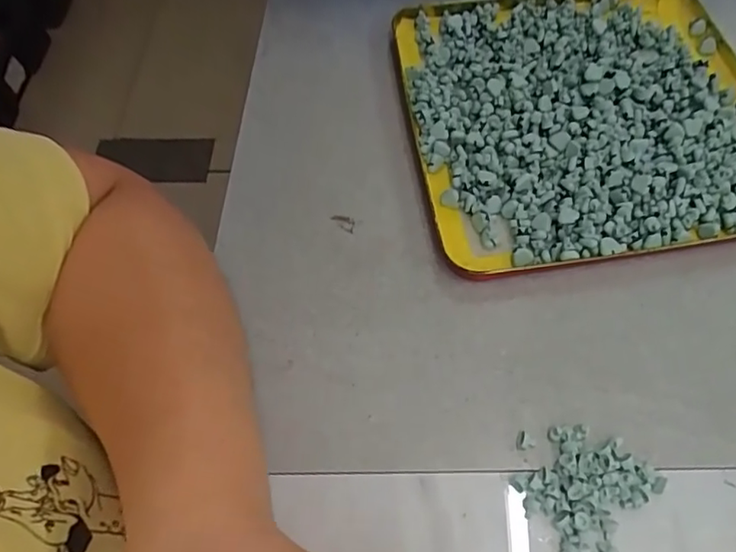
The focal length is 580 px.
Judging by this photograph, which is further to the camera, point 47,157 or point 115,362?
point 47,157

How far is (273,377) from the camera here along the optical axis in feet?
1.026

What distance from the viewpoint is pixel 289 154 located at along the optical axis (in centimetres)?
41.6

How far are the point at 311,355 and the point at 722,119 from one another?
302mm

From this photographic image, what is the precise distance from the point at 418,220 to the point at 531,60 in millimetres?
153

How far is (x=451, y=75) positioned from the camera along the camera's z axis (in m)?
0.406

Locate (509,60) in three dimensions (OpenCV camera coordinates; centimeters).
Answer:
(10.1, -15.2, 39.9)

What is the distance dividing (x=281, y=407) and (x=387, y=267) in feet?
0.324

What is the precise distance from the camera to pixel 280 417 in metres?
0.300

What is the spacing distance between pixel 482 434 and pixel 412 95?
236 millimetres

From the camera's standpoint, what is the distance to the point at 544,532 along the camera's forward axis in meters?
0.257

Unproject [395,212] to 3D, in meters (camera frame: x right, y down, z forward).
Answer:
(0.018, -0.040, 0.364)

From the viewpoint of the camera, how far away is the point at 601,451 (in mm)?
268

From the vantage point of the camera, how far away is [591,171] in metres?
0.336

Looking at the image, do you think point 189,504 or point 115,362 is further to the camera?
point 115,362

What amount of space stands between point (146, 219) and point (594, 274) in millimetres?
242

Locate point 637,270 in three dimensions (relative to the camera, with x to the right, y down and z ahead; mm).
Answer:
(159, -3, 322)

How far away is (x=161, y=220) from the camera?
294mm

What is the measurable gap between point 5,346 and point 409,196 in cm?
22.1

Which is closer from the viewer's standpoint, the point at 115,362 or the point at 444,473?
the point at 115,362

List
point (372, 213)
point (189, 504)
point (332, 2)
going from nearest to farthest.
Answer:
point (189, 504) < point (372, 213) < point (332, 2)

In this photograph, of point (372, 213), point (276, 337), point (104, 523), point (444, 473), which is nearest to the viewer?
point (104, 523)

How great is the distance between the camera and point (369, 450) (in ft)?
0.942
